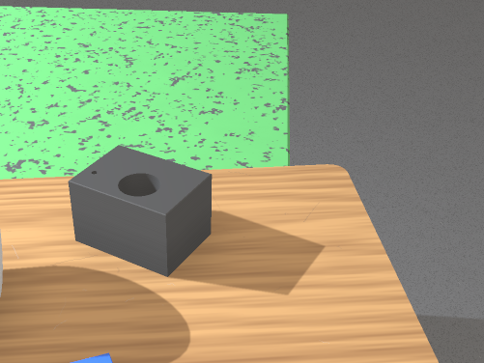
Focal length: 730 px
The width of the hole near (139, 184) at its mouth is 2.9 cm.
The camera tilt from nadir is 58°.
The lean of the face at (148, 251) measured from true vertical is 0°.
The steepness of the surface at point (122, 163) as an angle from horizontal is 0°.
